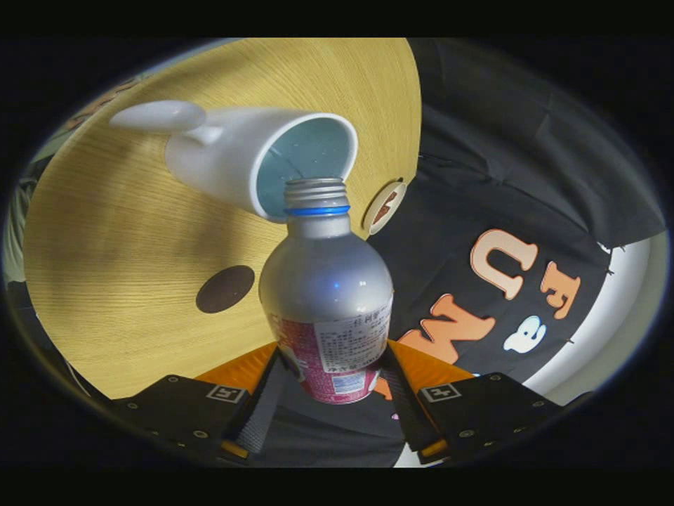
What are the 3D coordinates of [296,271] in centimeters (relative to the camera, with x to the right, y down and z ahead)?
(-1.7, 0.9, 9.3)

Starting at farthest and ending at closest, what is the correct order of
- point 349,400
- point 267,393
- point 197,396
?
point 349,400 → point 267,393 → point 197,396

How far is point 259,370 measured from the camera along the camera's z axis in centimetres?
9.9

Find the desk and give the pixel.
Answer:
(118,232)

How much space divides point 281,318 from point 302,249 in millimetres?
38

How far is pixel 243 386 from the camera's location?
0.263 ft

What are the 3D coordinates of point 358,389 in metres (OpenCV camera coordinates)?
(0.015, 0.104, 0.124)

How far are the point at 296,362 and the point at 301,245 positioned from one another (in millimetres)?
77

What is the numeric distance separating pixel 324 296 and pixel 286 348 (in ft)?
0.163

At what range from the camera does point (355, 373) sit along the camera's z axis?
0.371 feet

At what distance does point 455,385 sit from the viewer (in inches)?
2.77

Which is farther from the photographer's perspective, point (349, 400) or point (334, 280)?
point (349, 400)

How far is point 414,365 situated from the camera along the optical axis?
0.339 ft

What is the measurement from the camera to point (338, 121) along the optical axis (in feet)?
0.324

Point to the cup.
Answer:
(262, 158)

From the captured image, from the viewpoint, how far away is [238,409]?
0.056 m

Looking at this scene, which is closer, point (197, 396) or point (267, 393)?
point (197, 396)

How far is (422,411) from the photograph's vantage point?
61 millimetres
